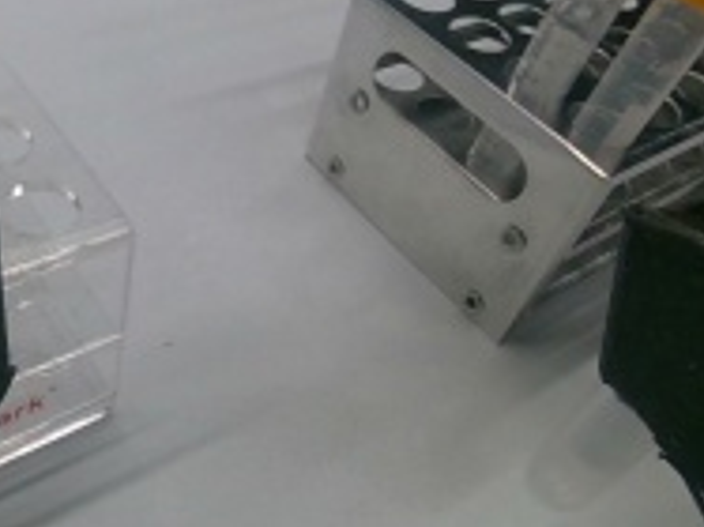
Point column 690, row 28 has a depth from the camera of 20.6 centimetres.
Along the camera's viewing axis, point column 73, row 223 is 16.4 centimetres out.
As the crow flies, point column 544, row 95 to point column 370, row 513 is 12.5 centimetres.
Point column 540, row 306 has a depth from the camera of 29.0 centimetres.
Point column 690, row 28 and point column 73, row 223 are 15.1 centimetres apart.
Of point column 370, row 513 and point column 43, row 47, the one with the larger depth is point column 43, row 47.
